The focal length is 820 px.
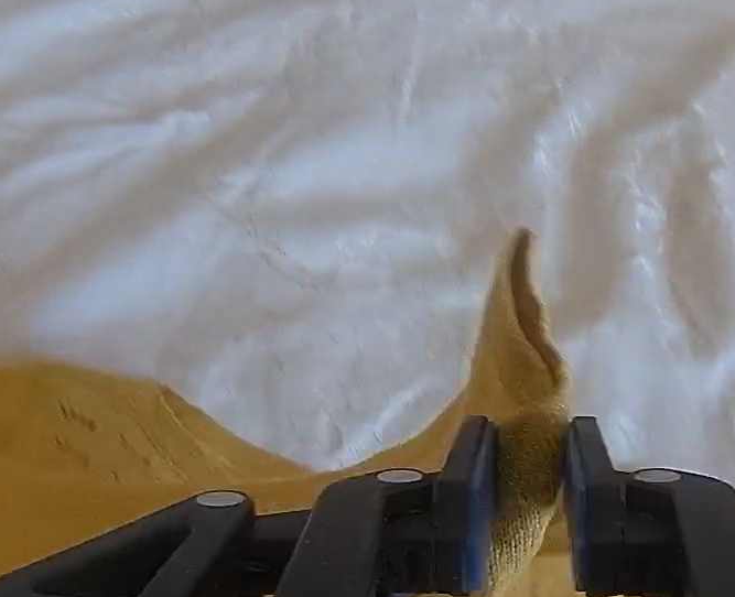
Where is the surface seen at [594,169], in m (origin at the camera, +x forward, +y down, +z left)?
(0.504, -0.083, -0.144)

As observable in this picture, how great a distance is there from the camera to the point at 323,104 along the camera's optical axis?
46.3cm

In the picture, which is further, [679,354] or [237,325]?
[679,354]

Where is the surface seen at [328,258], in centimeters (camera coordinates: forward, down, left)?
(38.3, -1.9, 1.8)

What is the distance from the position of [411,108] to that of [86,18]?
20.8cm

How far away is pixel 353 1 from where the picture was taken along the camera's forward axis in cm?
54.8

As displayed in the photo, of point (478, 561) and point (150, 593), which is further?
point (478, 561)

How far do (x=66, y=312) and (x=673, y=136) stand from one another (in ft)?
1.450

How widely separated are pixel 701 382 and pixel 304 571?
352mm

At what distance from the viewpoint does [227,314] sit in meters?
0.345

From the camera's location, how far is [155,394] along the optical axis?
0.304m

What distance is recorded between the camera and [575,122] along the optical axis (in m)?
0.535

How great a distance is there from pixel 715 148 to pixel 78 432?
1.596ft

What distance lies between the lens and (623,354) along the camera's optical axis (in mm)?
388

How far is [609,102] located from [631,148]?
53 mm

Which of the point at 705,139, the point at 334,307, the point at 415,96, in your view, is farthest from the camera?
the point at 705,139

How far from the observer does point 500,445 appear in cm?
13.4

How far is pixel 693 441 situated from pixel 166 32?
37.4 cm

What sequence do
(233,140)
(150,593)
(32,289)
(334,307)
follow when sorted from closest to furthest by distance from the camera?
(150,593) → (32,289) → (334,307) → (233,140)

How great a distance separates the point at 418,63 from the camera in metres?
0.523

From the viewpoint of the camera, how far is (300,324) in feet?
1.156

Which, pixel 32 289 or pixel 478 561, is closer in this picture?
pixel 478 561

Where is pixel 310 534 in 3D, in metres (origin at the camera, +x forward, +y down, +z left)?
(0.090, 0.026, 0.007)
